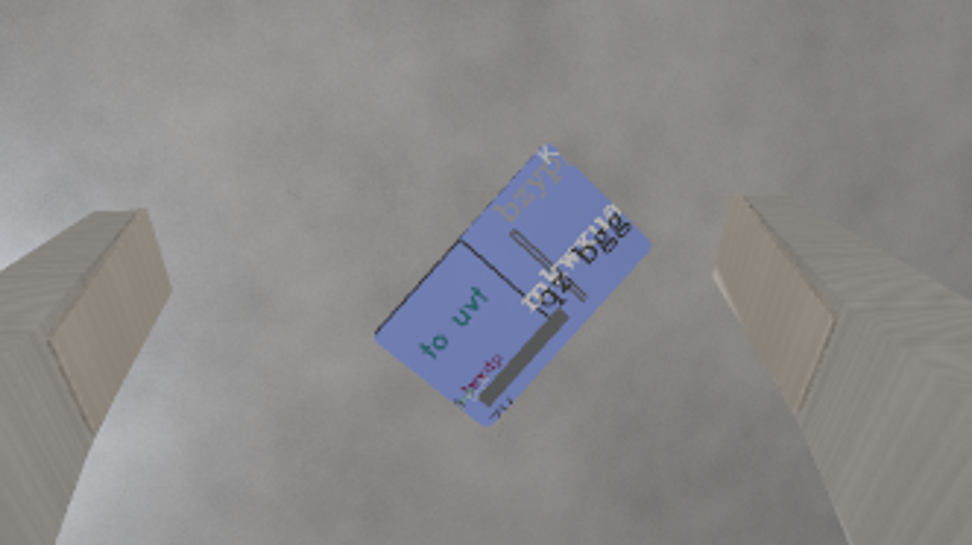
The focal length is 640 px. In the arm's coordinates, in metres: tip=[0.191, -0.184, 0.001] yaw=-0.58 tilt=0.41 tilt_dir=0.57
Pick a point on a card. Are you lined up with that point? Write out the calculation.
Card: pixel (513, 288)
Where the gripper would land: (390, 173)
Error right in the picture ≈ 0.040 m
Error up in the picture ≈ -0.041 m
Picture right, in the arm's axes = (cos(yaw), sin(yaw)) = (cos(-0.58), sin(-0.58)) = (0.836, -0.548)
Picture up, in the arm's axes = (-sin(yaw), cos(yaw)) = (0.548, 0.836)
Move = error right × picture right + error up × picture up = 0.040 × (0.836, -0.548) + (-0.041) × (0.548, 0.836) = (0.011, -0.056) m
New position = tip + move = (0.191, -0.184) + (0.011, -0.056) = (0.202, -0.240) m
Distance to move = √(0.011² + (-0.056)²) = 0.057 m
Lined up (within 0.02 m)? 0.057 ≥ 0.02, so no
